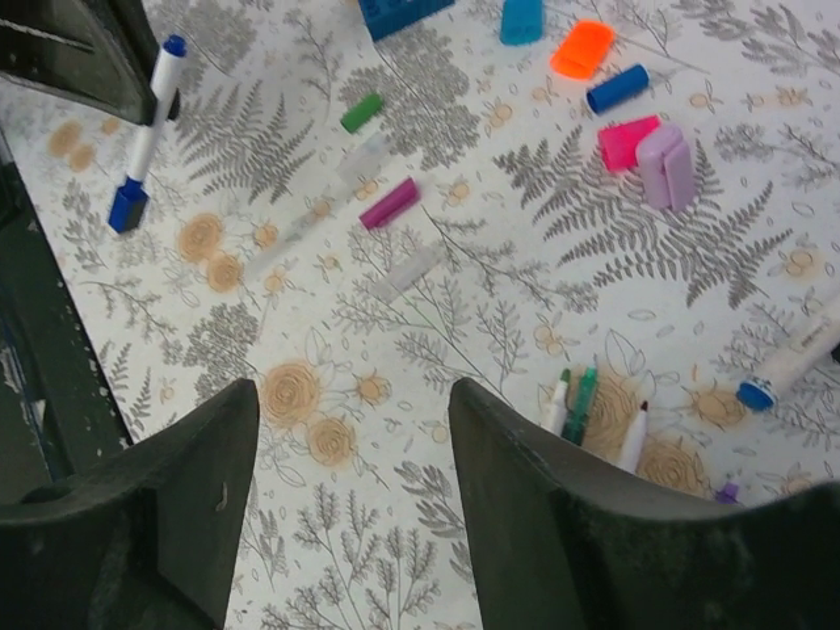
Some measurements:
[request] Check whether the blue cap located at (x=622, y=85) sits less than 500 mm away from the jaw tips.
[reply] Yes.
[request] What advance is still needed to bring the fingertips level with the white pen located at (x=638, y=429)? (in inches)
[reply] 2.0 in ahead.
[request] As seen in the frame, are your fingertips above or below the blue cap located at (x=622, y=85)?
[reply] The fingertips appear below the blue cap located at (x=622, y=85) in the frame.
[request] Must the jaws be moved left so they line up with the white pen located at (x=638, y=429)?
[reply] No.
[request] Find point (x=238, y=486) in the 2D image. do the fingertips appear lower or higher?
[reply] In the 2D image, the fingertips appear higher than point (x=238, y=486).
